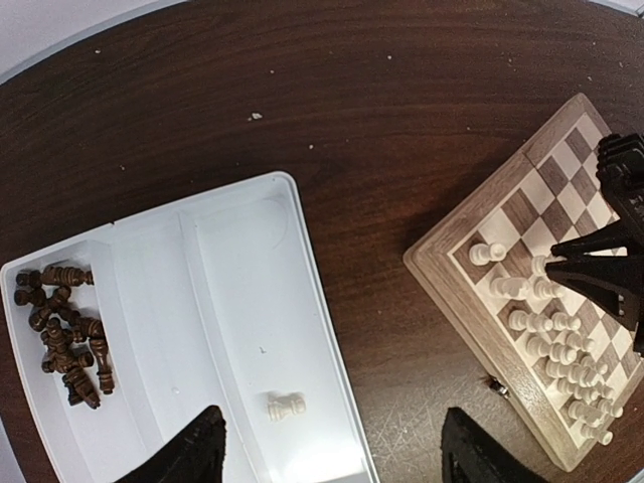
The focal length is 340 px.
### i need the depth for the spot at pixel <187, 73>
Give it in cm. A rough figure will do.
roughly 27 cm

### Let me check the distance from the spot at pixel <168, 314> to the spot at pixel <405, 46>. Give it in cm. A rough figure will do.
roughly 32 cm

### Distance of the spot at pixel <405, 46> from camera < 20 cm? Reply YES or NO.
NO

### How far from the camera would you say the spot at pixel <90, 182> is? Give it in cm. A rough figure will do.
roughly 25 cm

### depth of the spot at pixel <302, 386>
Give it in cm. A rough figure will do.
roughly 24 cm

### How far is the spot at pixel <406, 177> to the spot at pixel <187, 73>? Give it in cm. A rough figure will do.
roughly 22 cm

